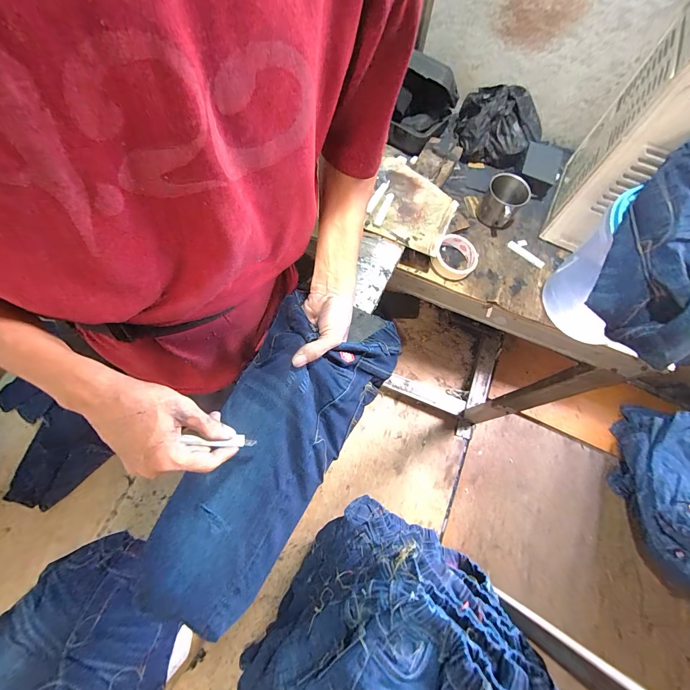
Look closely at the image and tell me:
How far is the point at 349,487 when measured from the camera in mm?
1295

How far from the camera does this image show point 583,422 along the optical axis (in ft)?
4.54

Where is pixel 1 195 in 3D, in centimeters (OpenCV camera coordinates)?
(-20.2, -8.8, 18.3)

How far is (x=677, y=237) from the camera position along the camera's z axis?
0.39m

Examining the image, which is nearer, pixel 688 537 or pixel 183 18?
pixel 183 18

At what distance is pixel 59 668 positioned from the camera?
0.65 m

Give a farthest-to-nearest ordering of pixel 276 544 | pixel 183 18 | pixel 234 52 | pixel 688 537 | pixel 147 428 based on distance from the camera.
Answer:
pixel 688 537
pixel 276 544
pixel 147 428
pixel 234 52
pixel 183 18

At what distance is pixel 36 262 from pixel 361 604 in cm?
63.2

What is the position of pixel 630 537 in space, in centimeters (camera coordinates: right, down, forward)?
(118.6, 79.9, 129.2)

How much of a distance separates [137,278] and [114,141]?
0.386 ft

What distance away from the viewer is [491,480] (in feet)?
4.34

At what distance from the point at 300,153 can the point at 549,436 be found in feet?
5.15

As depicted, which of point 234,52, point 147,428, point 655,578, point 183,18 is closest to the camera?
point 183,18

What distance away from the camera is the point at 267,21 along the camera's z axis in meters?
0.18

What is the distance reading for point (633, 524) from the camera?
1.31 metres

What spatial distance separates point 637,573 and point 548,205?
4.994 feet

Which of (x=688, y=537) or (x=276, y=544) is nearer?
(x=276, y=544)

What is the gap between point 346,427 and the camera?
455 millimetres

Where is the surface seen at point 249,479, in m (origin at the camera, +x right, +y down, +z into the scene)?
(-0.124, 0.175, 0.405)

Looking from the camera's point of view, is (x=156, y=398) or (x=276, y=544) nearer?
(x=156, y=398)

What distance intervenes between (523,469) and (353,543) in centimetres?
89.4

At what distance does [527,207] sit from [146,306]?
2.604ft

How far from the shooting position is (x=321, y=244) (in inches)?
17.12
